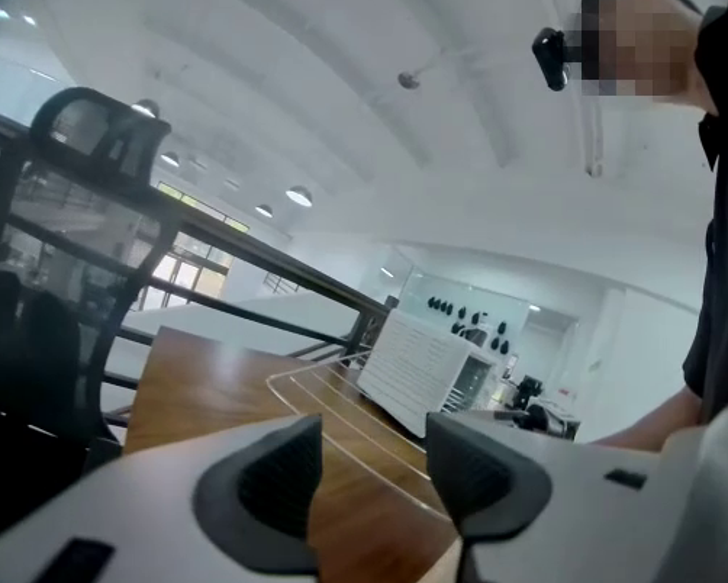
Give the depth of the toaster oven at pixel (414, 367) relative to the camera. -> 0.50 m.
What is the Euclidean distance between the toaster oven at pixel (414, 367) and the spot at pixel (522, 187)? -> 2.86 m.
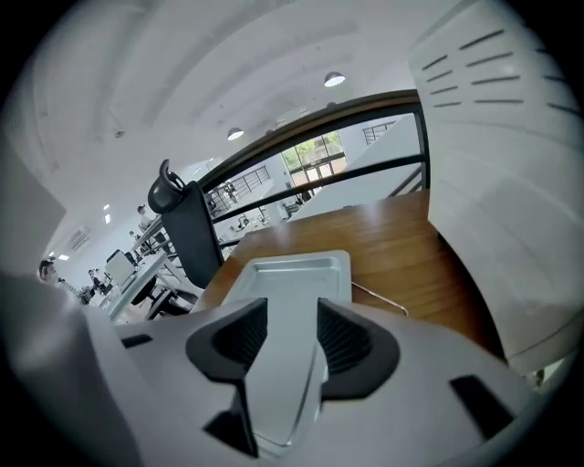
Give the depth of the spot at pixel (260, 240) relative to the camera. -> 0.43 m.
What is the Euclidean distance between the spot at pixel (198, 205) and the spot at pixel (346, 297)? -> 0.52 m.
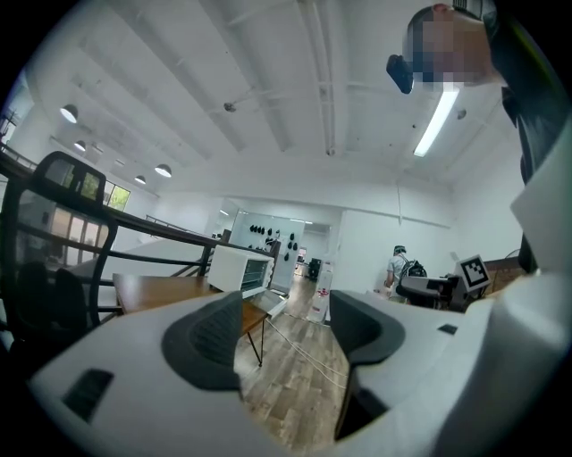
Give the depth of the spot at pixel (169, 203) relative to the camera. -> 4.28 m.
What is the Euclidean distance between the oven at pixel (239, 270) and the spot at pixel (244, 153)? -> 3.74 m.
